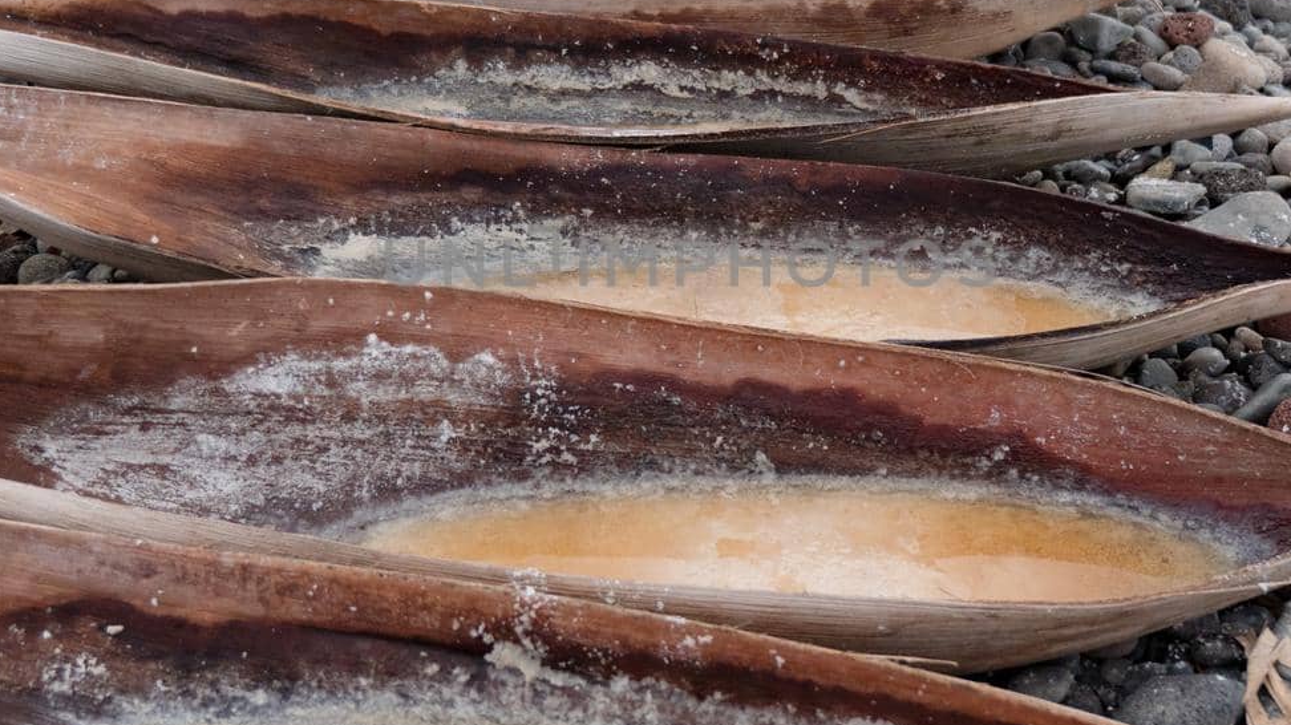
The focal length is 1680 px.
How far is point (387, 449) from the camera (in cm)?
87.1
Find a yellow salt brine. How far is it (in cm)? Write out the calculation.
Location: (816, 542)
Edge pixels: (376, 529), (1230, 554)
Apparent size = sqrt((1230 - 376)^2 + (554 - 529)^2) = 854 px
Actual size: about 42.7 cm
Distance = focal length * actual size / apparent size = 1680 * 42.7 / 854 = 84.0 cm
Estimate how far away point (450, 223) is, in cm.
101.1
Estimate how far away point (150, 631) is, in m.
0.75
